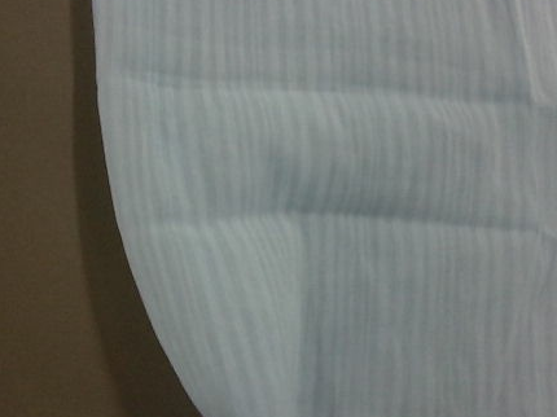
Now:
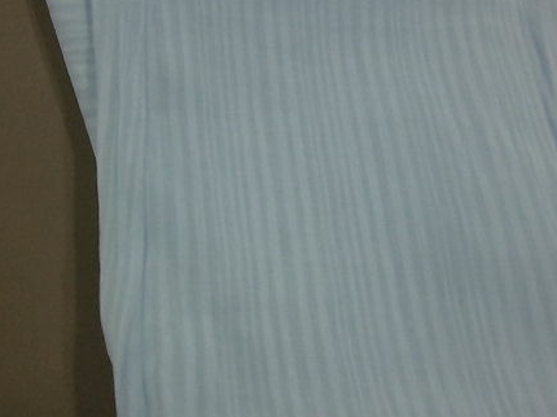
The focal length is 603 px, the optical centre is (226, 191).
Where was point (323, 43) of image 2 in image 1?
out of view
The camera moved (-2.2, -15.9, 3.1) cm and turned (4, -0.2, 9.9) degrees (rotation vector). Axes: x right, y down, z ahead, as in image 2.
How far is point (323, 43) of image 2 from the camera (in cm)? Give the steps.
In image 1: out of view, so can't triangulate
Depth ≈ 20.6 cm
